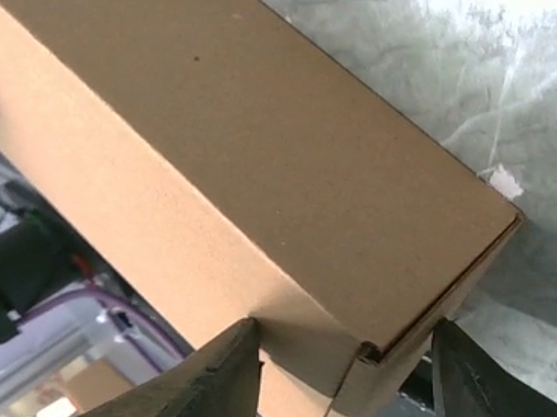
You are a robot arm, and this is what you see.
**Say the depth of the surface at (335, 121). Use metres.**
It's roughly 0.138m from the lens.

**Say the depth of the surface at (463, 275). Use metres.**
It's roughly 0.118m from the lens.

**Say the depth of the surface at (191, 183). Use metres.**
It's roughly 0.126m from the lens.

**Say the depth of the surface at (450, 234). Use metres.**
It's roughly 0.122m from the lens.

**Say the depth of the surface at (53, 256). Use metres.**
It's roughly 0.480m from the lens.

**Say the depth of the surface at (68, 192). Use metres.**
It's roughly 0.200m from the lens.

